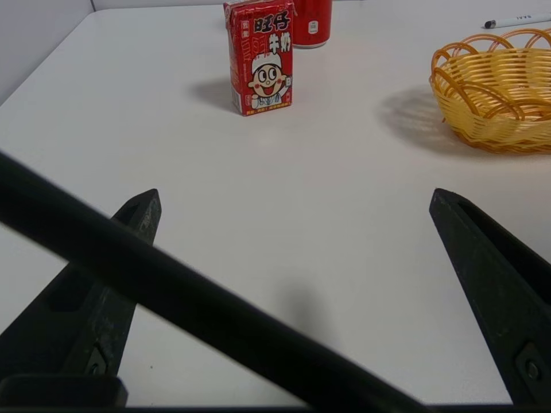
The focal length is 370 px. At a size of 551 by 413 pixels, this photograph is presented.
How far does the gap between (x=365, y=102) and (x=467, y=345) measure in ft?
0.75

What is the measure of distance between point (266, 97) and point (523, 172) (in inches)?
8.03

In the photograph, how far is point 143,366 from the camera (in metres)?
0.17

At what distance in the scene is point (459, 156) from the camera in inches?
10.99

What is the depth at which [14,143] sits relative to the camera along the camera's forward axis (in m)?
0.30

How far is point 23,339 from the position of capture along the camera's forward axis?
65mm

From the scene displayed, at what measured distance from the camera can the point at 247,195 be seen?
0.826ft

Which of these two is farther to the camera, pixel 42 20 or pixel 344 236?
pixel 42 20

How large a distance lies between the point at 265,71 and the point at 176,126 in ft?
0.29

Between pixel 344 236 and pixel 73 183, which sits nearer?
pixel 344 236

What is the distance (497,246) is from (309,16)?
0.38 m

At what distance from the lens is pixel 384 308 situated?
0.19m

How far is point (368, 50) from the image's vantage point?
42.2cm

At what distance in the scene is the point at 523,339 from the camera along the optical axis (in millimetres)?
81

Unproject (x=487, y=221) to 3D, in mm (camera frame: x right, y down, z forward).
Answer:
(58, 4, 103)

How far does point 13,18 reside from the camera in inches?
14.92

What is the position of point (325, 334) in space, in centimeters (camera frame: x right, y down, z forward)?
(2.4, 6.2, 18.0)

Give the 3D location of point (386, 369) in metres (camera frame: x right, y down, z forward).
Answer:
(0.051, 0.074, 0.168)

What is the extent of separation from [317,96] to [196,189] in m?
0.16

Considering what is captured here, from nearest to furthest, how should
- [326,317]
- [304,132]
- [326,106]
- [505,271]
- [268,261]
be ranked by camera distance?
[505,271]
[326,317]
[268,261]
[304,132]
[326,106]

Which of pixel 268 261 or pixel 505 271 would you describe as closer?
pixel 505 271

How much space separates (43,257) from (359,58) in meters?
0.36

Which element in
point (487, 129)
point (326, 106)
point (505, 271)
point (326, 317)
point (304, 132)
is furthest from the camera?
point (326, 106)
